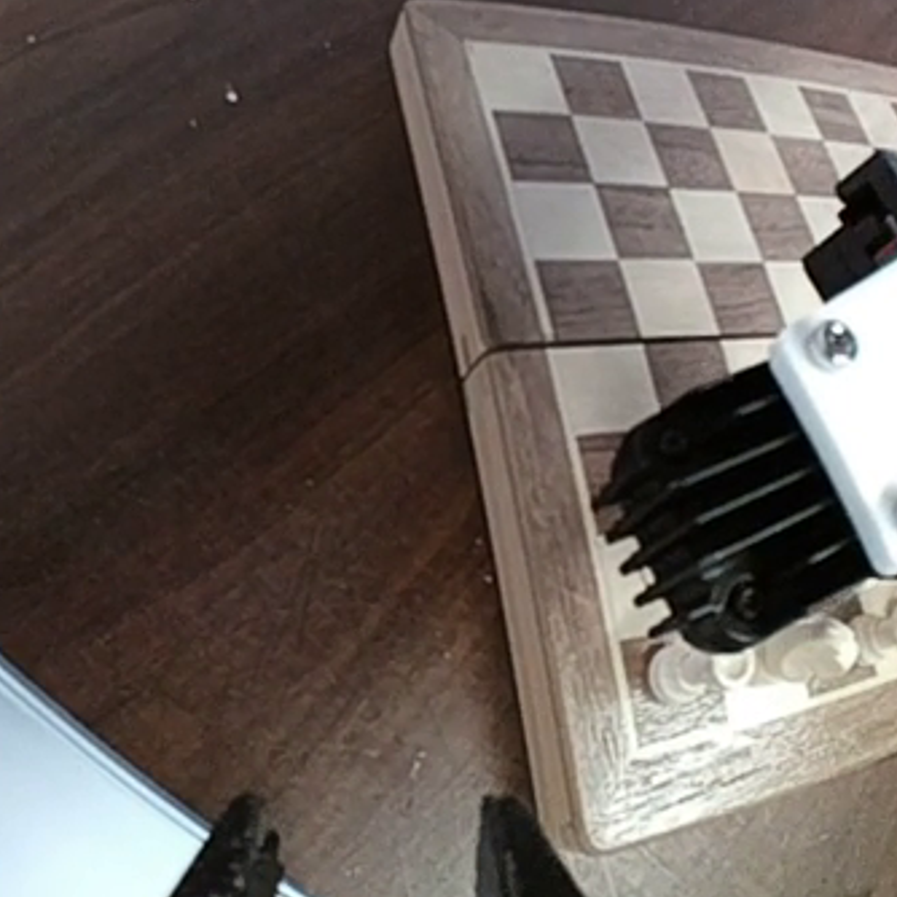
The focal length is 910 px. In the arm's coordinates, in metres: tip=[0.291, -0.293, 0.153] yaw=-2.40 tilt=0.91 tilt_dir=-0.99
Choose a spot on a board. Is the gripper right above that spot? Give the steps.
Board: at (629, 178)
Where the gripper would land: (265, 809)
Gap right in the image ≈ 0.109 m
Gap up in the image ≈ 0.199 m
Image right, in the arm's axes = (cos(yaw), sin(yaw)) = (cos(-2.40), sin(-2.40)) = (-0.737, -0.675)
Image up, in the arm's axes = (-sin(yaw), cos(yaw)) = (0.675, -0.737)
Move = gap right × image right + gap up × image up = 0.109 × (-0.737, -0.675) + 0.199 × (0.675, -0.737) = (0.054, -0.220) m
New position = tip + move = (0.291, -0.293) + (0.054, -0.220) = (0.345, -0.513) m
Distance to move = √(0.054² + (-0.220)²) = 0.227 m
Lined up (within 0.02 m)? 0.227 ≥ 0.02, so no
